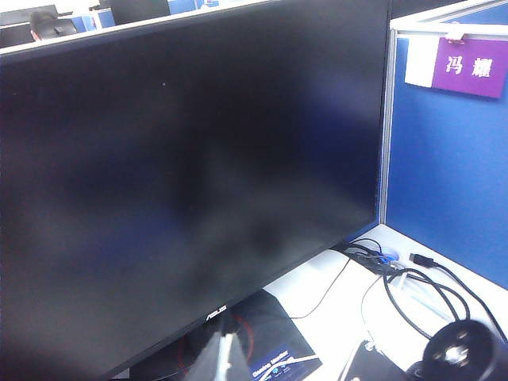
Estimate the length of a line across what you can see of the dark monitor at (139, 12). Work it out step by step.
Real size ~ 44.2 cm
Opposite edges: (113, 12), (169, 12)
Size in the image = 169 - 113 = 56 px
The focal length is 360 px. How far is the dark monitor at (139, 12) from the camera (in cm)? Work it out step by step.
Depth = focal length * real size / size in the image = 360 * 44.2 / 56 = 284.1 cm
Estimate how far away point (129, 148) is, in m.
0.330
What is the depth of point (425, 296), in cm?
70.4
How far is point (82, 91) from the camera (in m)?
0.292
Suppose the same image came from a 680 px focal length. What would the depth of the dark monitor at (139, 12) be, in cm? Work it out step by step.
Depth = focal length * real size / size in the image = 680 * 44.2 / 56 = 536.7 cm
